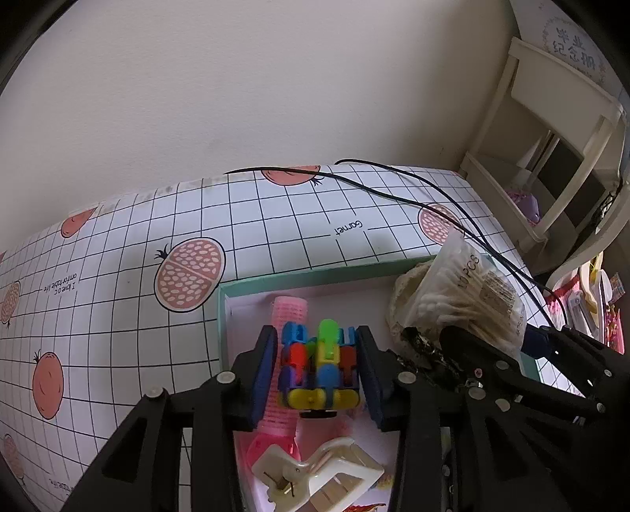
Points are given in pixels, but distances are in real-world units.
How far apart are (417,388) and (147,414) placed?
3.41 inches

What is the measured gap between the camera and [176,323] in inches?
6.76

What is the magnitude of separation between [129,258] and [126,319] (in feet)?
0.214

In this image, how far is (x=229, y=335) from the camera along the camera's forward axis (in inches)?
7.13

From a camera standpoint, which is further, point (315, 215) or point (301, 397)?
point (315, 215)

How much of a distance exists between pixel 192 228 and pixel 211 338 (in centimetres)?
12.2

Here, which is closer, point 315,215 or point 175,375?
point 175,375

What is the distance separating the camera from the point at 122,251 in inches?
7.38

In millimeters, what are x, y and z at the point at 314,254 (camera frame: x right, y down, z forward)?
(-2, -18, 254)

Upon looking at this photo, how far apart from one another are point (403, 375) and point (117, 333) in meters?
0.208

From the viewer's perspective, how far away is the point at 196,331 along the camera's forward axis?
0.174m

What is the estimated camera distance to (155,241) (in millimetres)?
207

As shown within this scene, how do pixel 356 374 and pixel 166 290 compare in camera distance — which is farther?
pixel 166 290

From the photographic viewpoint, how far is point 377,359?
87 mm

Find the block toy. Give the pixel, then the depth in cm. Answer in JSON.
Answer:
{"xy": [320, 366], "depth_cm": 9.3}

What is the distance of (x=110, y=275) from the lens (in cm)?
17.0

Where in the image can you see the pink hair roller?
(289, 310)

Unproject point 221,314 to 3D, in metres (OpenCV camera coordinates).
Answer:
(-0.075, 0.034, 0.181)

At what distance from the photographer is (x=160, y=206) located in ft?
0.758
